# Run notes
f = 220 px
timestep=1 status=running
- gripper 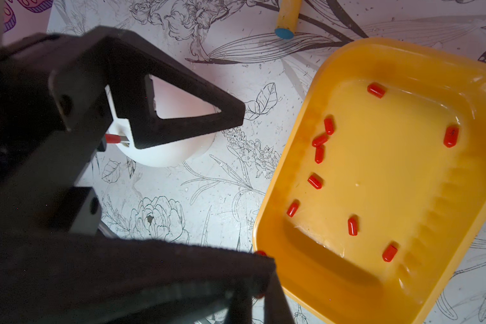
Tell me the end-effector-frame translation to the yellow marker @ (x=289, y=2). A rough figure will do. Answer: 0.04 m to the right, 0.13 m up and 0.25 m forward, relative to the hand.
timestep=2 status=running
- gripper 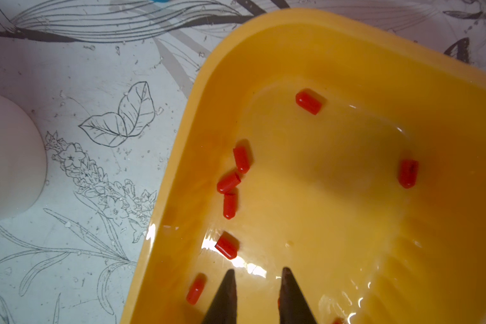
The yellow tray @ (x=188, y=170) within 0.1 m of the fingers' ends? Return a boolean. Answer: true
